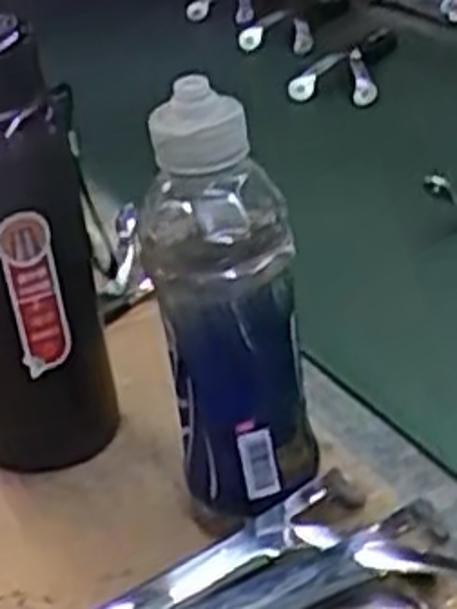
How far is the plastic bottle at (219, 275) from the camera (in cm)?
52.0
